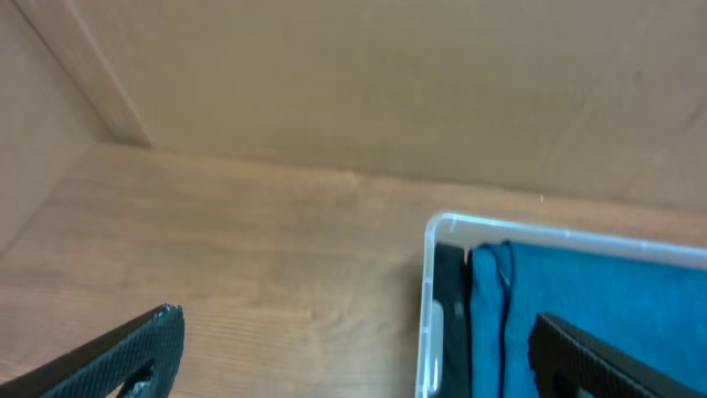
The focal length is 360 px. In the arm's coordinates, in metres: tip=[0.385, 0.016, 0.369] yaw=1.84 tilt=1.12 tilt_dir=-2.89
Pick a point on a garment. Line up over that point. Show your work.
Garment: at (634, 302)
Spot straight below the gripper: below the picture
Gap right in the picture ~ 0.287 m
Gap up in the picture ~ 0.108 m
Picture right, in the arm's axes = (cos(yaw), sin(yaw)) = (cos(1.84), sin(1.84)) = (-0.266, 0.964)
Picture up, in the arm's axes = (-sin(yaw), cos(yaw)) = (-0.964, -0.266)
Move = gap right * picture right + gap up * picture up = 0.287 * (-0.266, 0.964) + 0.108 * (-0.964, -0.266) = (-0.180, 0.248) m
Goal = tip + move = (0.385, 0.016) + (-0.180, 0.248) = (0.205, 0.264) m
Distance to move = sqrt((-0.180)**2 + 0.248**2) = 0.306 m
Lined up already (within 0.02 m)? 0.306 >= 0.02, so no
